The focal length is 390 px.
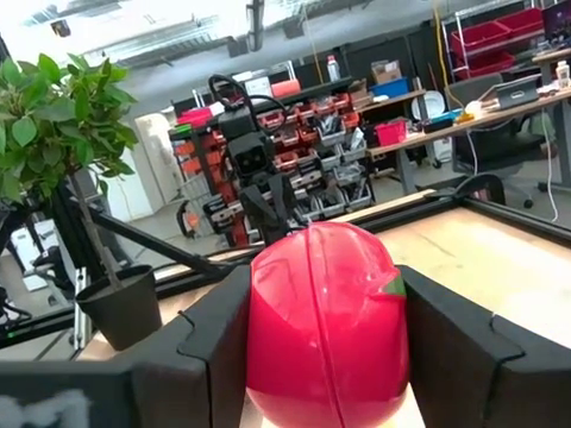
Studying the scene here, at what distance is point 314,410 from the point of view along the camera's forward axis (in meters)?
0.086

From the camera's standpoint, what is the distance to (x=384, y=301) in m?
0.085

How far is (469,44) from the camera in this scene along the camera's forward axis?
4.296 m

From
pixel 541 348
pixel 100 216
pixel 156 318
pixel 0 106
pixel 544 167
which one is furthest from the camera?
pixel 544 167

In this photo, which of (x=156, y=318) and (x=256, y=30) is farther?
(x=256, y=30)

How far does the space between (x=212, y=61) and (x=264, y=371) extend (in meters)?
4.959

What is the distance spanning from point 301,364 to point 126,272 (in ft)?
2.034

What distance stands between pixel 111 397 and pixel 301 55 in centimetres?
461.2

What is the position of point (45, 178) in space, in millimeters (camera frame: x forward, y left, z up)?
(466, 294, 43)

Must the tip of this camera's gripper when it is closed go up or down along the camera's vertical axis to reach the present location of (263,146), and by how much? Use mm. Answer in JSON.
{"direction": "up", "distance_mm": 112}

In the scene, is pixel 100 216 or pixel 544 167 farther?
pixel 544 167

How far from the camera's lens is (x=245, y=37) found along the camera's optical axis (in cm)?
457.6

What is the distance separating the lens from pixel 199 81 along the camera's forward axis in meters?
4.619

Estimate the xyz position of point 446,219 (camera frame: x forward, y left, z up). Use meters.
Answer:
(0.696, -0.293, -0.010)

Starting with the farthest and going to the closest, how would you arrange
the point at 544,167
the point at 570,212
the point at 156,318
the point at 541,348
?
the point at 544,167, the point at 570,212, the point at 156,318, the point at 541,348

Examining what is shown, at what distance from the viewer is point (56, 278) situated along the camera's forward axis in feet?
7.857

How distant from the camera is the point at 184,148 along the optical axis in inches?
102.84

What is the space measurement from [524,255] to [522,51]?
15.724ft

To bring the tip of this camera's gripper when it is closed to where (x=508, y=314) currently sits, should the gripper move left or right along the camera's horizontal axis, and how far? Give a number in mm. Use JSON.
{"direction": "right", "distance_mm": 207}

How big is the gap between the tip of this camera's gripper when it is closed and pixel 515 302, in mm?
356

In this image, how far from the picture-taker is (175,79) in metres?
4.649

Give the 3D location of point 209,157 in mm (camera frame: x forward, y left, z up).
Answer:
(2514, 496, 370)

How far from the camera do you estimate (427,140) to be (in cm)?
218.1

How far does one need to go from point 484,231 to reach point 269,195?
0.347 m

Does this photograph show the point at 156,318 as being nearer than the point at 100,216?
Yes

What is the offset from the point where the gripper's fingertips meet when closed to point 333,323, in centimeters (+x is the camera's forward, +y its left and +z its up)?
(-2.8, 0.0, -0.5)

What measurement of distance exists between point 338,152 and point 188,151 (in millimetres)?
1058
